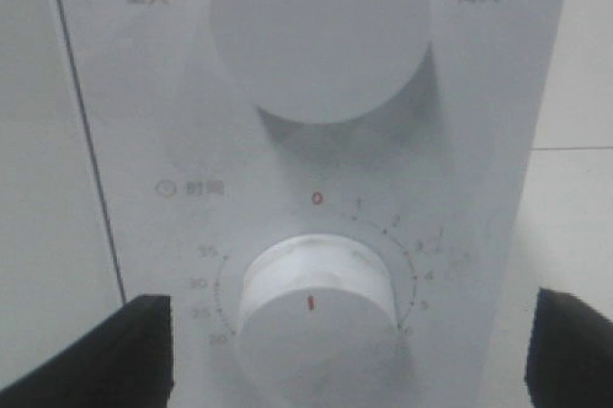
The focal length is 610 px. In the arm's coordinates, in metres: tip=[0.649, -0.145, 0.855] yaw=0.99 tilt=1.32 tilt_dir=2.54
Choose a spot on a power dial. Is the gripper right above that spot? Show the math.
Power dial: at (320, 10)
Where the gripper would land: below the picture
Offset right in the picture ≈ -0.009 m
Offset up in the picture ≈ 0.014 m
Picture right, in the arm's axes = (cos(yaw), sin(yaw)) = (cos(0.99), sin(0.99)) = (0.549, 0.836)
Picture up, in the arm's axes = (-sin(yaw), cos(yaw)) = (-0.836, 0.549)
Move = offset right × picture right + offset up × picture up = -0.009 × (0.549, 0.836) + 0.014 × (-0.836, 0.549) = (-0.017, 0.000) m
Target = tip + move = (0.649, -0.145) + (-0.017, 0.000) = (0.632, -0.145) m
Distance to move = √((-0.017)² + 0.000²) = 0.017 m
Lined up (within 0.02 m)? 0.017 < 0.02, so yes
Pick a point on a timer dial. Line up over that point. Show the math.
Timer dial: at (315, 306)
Where the gripper would land: below the picture
Offset right in the picture ≈ -0.007 m
Offset up in the picture ≈ 0.011 m
Picture right, in the arm's axes = (cos(yaw), sin(yaw)) = (cos(0.99), sin(0.99)) = (0.549, 0.836)
Picture up, in the arm's axes = (-sin(yaw), cos(yaw)) = (-0.836, 0.549)
Move = offset right × picture right + offset up × picture up = -0.007 × (0.549, 0.836) + 0.011 × (-0.836, 0.549) = (-0.013, 0.000) m
Target = tip + move = (0.649, -0.145) + (-0.013, 0.000) = (0.636, -0.145) m
Distance to move = √((-0.013)² + 0.000²) = 0.013 m
Lined up to begin with (within 0.02 m)? 0.013 < 0.02, so yes
